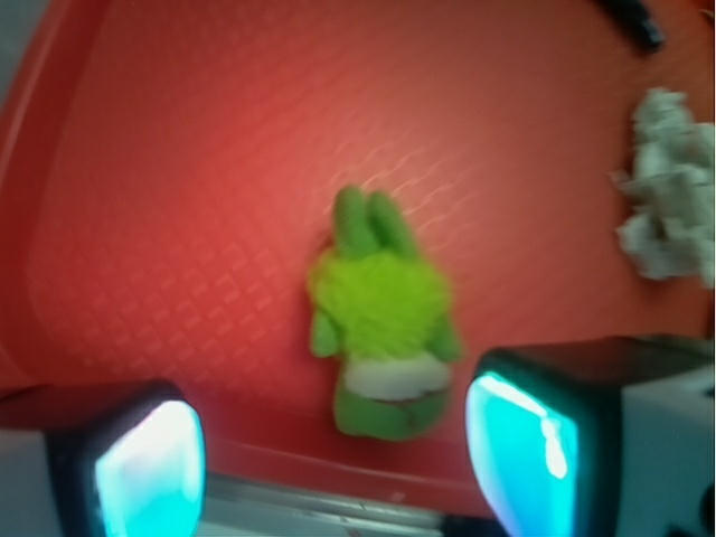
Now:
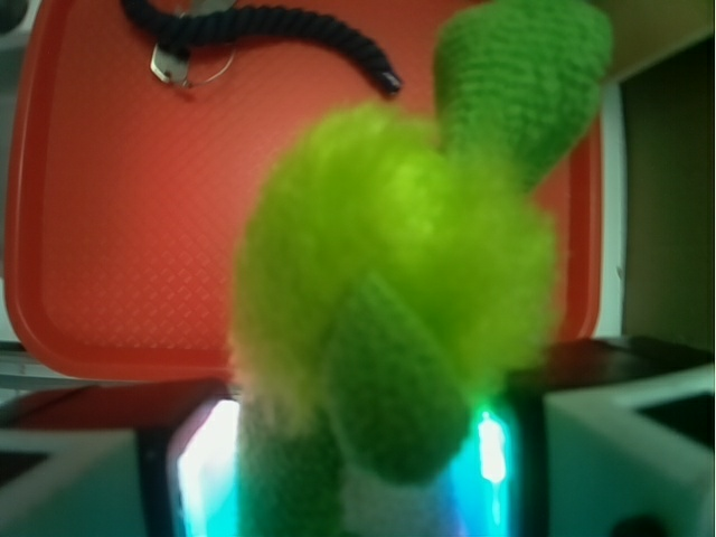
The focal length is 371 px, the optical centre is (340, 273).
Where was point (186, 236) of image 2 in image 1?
[314, 200]
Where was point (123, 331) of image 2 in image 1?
[167, 355]
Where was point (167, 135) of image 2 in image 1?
[310, 27]
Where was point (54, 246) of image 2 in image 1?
[73, 178]
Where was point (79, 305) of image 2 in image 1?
[96, 293]
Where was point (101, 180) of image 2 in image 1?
[181, 79]
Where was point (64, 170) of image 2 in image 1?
[121, 54]
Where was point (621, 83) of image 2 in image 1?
out of view
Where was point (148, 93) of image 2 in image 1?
out of view
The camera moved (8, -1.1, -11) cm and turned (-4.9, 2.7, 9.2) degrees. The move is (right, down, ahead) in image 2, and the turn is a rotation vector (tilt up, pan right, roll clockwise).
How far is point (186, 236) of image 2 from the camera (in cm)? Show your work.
Match in image 1: (314, 200)
Lens distortion: small
With the camera's turn undone = (314, 200) rotated by (4.9, -2.7, -9.2) degrees = (281, 173)
Disparity in x = 281 - 186 = 95 px
Pixels from centre = 281 - 340 = -59 px
Depth = (focal length * move right - pixels from centre * move ahead) / disparity = (371 * 8 - (-59) * (-11)) / 95 = (2968 - 649) / 95 = 2319 / 95 = 24.4 cm
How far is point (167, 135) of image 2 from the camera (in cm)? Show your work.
Match in image 1: (310, 27)
Lens distortion: too large to triangulate
Depth ~ 23.6 cm
